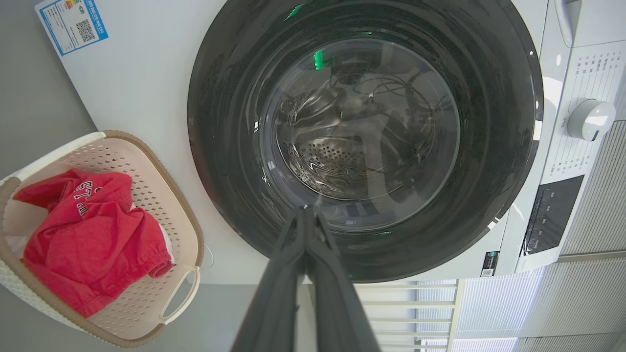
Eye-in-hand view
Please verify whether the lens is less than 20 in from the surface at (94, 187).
yes
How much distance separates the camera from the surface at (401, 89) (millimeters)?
322 mm
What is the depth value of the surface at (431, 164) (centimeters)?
34.6 cm
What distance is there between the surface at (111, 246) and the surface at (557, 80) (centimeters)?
59.3 cm
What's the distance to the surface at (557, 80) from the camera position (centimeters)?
27.3 cm
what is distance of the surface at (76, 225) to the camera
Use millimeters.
285 mm
